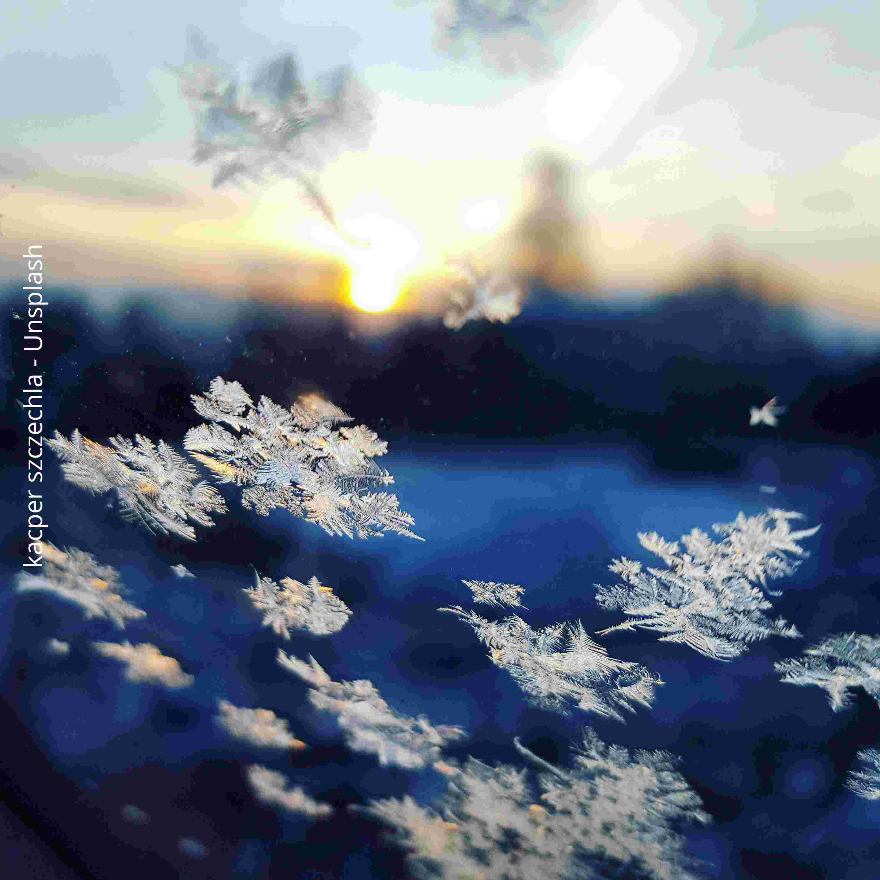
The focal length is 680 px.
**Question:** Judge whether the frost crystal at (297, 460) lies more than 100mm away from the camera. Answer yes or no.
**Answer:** No.

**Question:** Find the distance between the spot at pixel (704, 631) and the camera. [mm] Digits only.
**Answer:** 51

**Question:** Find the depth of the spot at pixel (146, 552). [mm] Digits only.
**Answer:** 67

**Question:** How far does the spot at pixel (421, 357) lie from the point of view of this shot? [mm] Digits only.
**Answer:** 49

